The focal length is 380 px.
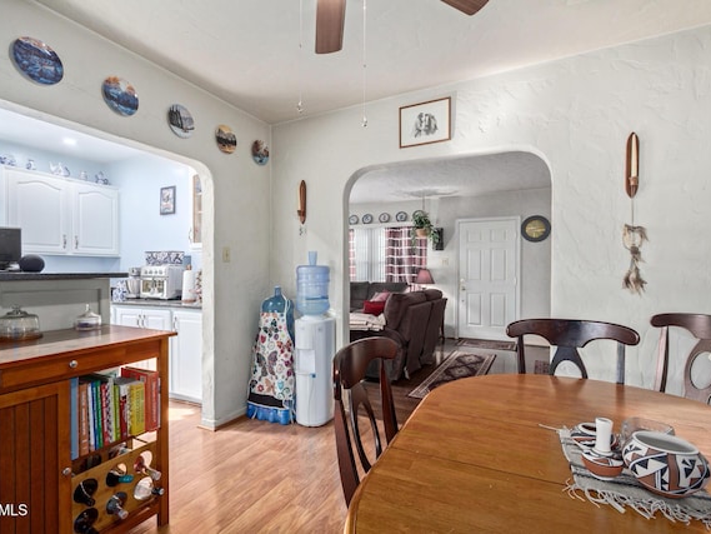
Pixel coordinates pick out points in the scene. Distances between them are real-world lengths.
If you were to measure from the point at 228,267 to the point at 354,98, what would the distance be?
161cm

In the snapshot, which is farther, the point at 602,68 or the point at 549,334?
the point at 602,68

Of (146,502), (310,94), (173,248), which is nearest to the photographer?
(146,502)

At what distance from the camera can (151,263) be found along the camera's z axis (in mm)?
4241

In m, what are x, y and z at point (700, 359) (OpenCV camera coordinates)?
(1.81, 0.49, 2.10)

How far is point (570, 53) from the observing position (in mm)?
2321

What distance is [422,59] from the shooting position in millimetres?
2344

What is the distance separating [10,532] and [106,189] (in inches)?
157

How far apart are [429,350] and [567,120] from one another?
323 cm

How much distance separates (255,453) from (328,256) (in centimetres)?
152

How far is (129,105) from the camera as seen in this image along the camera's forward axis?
220cm

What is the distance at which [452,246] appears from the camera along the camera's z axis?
690 cm

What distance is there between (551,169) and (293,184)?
6.48 feet

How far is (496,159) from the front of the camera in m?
4.55

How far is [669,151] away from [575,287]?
0.86 meters

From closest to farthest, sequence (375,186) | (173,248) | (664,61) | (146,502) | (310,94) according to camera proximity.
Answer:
(146,502) < (664,61) < (310,94) < (173,248) < (375,186)

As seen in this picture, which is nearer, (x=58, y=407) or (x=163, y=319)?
(x=58, y=407)

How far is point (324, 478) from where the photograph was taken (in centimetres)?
223

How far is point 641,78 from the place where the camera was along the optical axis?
220 cm

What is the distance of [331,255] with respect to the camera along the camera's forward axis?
313 centimetres

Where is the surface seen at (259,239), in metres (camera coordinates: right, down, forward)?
(-0.84, -0.24, 3.29)

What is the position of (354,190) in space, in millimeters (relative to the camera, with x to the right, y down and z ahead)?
(-34, -1262, 6337)

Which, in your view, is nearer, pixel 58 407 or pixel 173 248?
pixel 58 407
